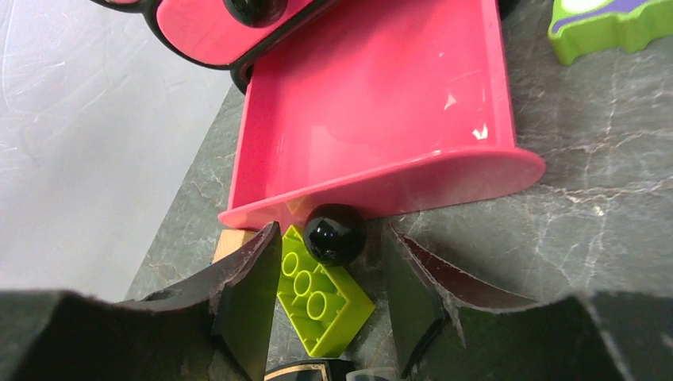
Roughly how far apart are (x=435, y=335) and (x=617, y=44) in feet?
0.439

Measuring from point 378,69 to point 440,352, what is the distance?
0.171 m

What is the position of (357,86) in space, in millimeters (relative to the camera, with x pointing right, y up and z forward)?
(14, 65, 211)

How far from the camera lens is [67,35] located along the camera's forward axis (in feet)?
1.240

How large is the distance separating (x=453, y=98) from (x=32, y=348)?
0.528 ft

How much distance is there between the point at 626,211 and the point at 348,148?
12.8 centimetres

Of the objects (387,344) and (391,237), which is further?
(387,344)

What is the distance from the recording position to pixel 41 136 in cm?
39.1

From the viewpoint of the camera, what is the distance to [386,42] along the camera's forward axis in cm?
20.4

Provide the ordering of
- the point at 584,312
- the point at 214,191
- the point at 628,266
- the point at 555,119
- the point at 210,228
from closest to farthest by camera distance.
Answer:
the point at 584,312, the point at 628,266, the point at 555,119, the point at 210,228, the point at 214,191

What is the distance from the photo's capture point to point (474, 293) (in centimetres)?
7.5

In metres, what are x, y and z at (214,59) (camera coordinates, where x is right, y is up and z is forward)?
(-0.078, 0.085, 0.221)

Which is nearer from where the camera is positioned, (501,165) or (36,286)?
(501,165)

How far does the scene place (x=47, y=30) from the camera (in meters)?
0.368

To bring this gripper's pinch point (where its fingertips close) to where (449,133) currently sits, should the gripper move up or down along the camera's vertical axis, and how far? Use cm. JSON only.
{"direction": "up", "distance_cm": 4.3}

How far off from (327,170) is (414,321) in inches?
5.13

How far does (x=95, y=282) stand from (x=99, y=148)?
0.186 m

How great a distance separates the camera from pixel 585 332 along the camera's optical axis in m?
0.033

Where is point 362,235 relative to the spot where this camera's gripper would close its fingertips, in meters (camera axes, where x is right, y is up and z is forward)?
(0.014, -0.003, 0.007)

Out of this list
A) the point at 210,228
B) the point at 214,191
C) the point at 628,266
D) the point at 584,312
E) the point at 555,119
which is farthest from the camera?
the point at 214,191

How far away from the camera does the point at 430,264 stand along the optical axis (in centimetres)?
9.6

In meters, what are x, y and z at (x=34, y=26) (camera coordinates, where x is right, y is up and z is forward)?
(-0.318, 0.175, 0.361)

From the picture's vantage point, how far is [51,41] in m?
0.372

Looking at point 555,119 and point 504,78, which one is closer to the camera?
point 504,78

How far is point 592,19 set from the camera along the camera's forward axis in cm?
12.1

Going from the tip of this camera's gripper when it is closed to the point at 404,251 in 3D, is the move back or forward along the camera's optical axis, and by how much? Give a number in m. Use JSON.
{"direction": "back", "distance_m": 0.041}

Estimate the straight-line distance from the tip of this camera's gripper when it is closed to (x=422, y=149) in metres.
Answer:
0.057
